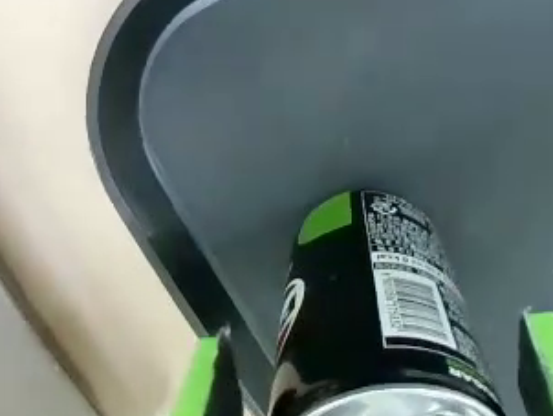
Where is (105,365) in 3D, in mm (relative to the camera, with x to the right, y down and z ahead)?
(-70, 64, 259)

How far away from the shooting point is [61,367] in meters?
0.26

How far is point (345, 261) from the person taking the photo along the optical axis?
0.17 metres

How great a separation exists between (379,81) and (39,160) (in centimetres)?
12.4

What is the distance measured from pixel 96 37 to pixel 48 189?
0.193ft

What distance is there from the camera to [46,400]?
26.6cm

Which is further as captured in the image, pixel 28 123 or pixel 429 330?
pixel 28 123

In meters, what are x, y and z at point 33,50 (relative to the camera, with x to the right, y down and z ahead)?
(-0.086, -0.053, 0.216)

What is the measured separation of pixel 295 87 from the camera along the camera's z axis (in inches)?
8.34

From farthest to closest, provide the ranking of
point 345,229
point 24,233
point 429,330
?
point 24,233, point 345,229, point 429,330

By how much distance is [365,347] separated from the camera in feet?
0.42

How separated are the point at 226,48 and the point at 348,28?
4.0cm

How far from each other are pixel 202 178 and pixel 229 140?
17 millimetres

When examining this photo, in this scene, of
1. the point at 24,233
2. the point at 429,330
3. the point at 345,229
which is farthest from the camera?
the point at 24,233

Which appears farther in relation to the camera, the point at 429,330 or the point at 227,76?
the point at 227,76

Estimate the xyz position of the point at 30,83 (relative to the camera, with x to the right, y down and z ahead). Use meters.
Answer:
(-0.088, -0.043, 0.220)

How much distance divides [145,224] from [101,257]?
0.095 feet

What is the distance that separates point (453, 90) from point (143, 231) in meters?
0.11

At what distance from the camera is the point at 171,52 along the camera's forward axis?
0.21m

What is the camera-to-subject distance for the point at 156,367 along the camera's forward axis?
25.8 cm

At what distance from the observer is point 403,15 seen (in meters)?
0.20

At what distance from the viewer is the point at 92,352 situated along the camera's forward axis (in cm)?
25.7
